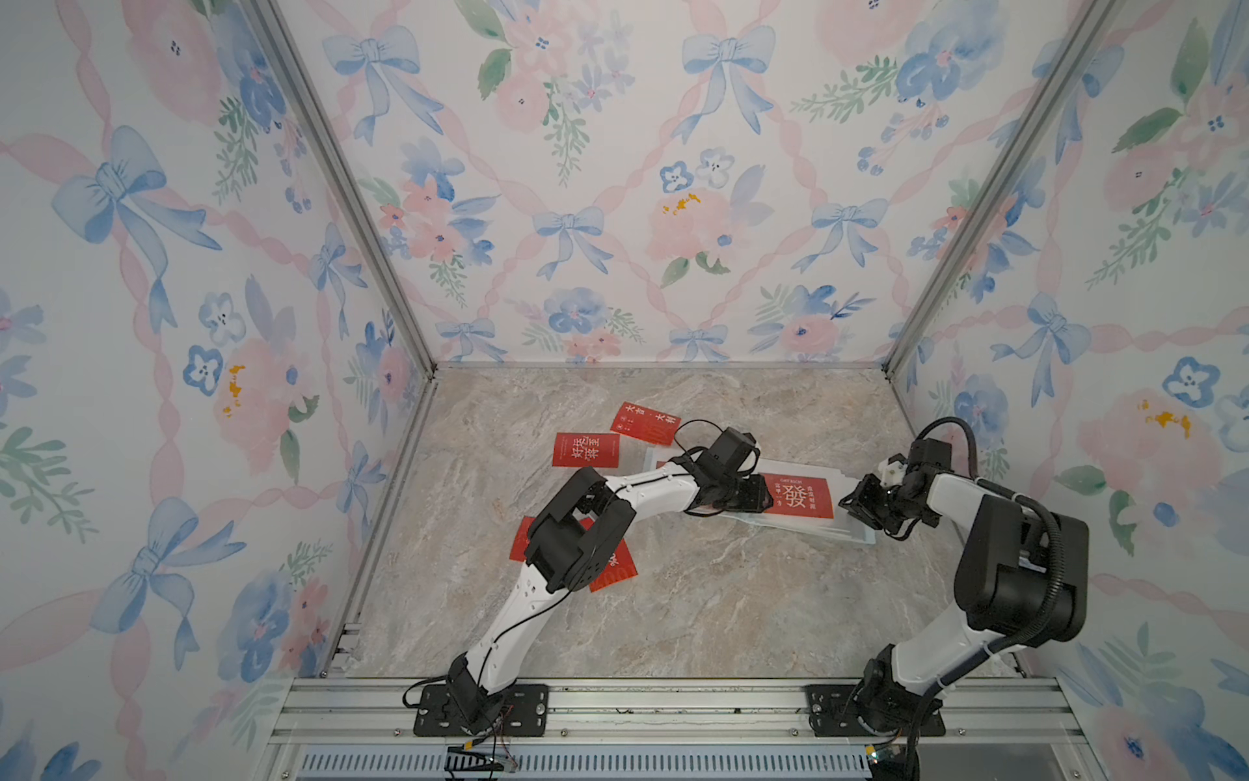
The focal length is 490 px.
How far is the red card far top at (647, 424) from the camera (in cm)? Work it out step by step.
Real size ≈ 14.2 cm
Edges: (617, 415), (677, 432)
Size in the image = sqrt((677 - 617)^2 + (432 - 415)^2) = 62 px
Distance from the camera = focal length * real size / size in the image = 490 * 14.2 / 62 = 112.2 cm
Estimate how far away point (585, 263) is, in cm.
105.0
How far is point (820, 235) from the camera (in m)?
1.000
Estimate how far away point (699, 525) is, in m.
0.959
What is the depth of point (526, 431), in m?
1.100
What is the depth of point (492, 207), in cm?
95.3
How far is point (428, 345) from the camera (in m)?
1.220
